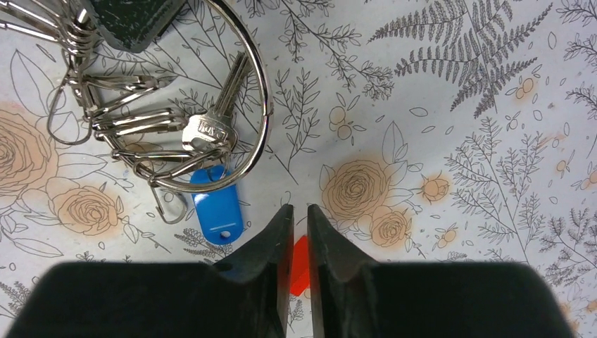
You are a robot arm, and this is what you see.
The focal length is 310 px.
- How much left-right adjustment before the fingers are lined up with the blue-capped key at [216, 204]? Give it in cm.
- 4.3 centimetres to the left.
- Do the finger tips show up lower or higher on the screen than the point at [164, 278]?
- Higher.
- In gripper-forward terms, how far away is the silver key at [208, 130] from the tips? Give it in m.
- Approximately 0.028 metres.
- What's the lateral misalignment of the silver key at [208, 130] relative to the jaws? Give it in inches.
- 1.7 inches to the left.
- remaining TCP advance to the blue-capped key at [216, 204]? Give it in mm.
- Approximately 6 millimetres.
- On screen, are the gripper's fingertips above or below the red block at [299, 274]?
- Above.
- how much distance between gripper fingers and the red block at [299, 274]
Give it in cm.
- Approximately 4.7 centimetres.
